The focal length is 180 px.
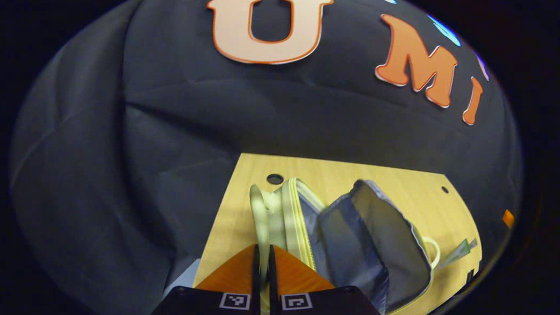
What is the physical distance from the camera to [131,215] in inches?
14.97

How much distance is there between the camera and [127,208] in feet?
1.198

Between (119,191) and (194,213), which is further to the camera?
(194,213)

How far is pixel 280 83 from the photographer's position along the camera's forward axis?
0.412 m

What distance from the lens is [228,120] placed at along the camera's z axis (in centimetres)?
47.5

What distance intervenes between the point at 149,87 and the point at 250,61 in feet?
1.082

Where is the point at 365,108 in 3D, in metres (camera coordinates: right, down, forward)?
(0.248, -0.165, 0.435)

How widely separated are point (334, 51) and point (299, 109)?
21.5 centimetres

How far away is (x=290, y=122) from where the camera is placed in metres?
0.474

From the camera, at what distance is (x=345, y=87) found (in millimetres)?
406

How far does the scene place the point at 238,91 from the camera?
0.425m

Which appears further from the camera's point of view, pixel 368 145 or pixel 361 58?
pixel 368 145

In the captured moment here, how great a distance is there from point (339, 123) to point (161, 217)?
73.7 cm

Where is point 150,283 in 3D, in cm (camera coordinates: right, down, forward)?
(-56.7, 62.1, 38.8)

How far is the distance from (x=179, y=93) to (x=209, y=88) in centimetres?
10.1

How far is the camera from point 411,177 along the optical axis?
0.461 metres

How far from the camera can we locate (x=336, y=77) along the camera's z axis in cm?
39.2

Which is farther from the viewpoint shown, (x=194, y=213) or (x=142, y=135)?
(x=194, y=213)

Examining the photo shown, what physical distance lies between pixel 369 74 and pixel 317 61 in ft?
0.497

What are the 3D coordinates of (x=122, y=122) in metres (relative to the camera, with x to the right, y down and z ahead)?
(-0.487, -0.145, 0.361)

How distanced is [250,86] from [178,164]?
37.8 centimetres
